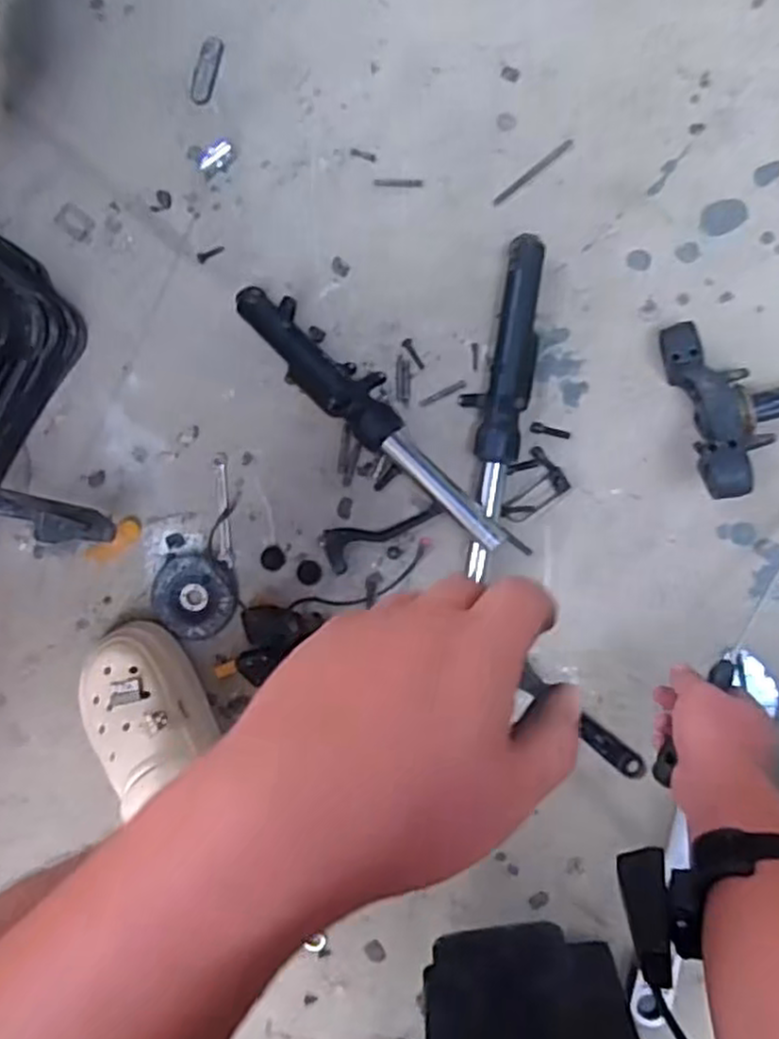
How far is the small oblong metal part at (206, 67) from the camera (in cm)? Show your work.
Edge pixels: (215, 36), (196, 105)
Actual span ≈ 7.5 cm
Span in the image = √((215 - 196)² + (105 - 36)²) = 72 px
Focal length ≈ 720 px
Depth = focal length · actual span / span in the image = 720 · 7.5 / 72 = 75.0 cm
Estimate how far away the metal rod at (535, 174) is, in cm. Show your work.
Edge pixels: (493, 205), (573, 140)
Actual span ≈ 10.3 cm
Span in the image = √((573 - 493)² + (205 - 140)²) = 103 px
Depth = focal length · actual span / span in the image = 720 · 10.3 / 103 = 72.0 cm
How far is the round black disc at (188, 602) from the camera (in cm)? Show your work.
Edge pixels: (194, 551), (194, 641)
Actual span ≈ 9.3 cm
Span in the image = 641 - 551 = 90 px
Depth = focal length · actual span / span in the image = 720 · 9.3 / 90 = 74.4 cm
